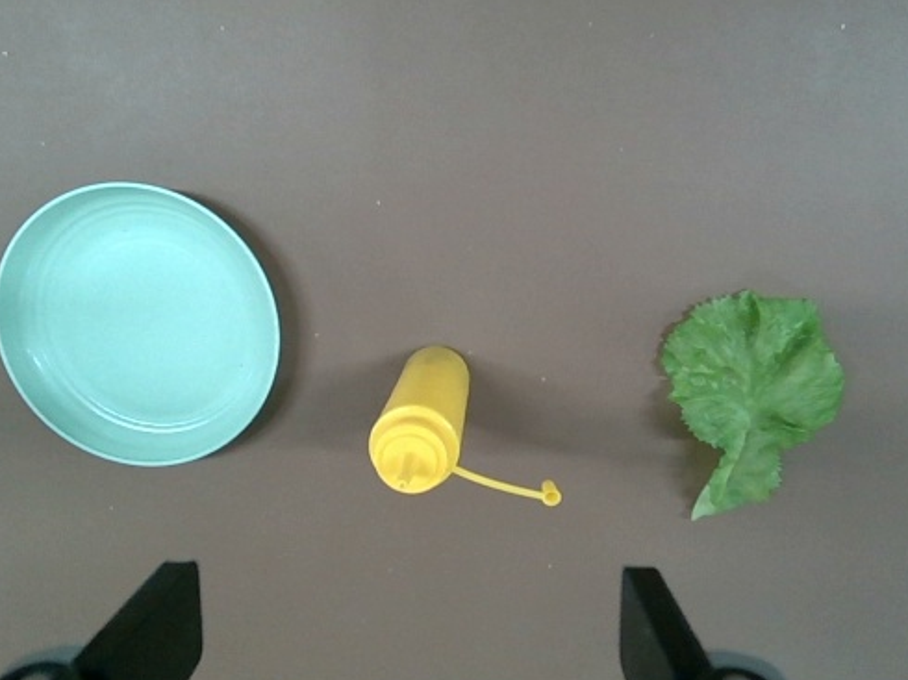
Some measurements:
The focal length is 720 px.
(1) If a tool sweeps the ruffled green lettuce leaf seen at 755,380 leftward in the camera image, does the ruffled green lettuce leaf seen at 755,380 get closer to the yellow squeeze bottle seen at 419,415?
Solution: yes
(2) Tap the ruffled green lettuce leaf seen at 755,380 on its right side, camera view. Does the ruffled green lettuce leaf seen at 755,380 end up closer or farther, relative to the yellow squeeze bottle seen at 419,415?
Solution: closer
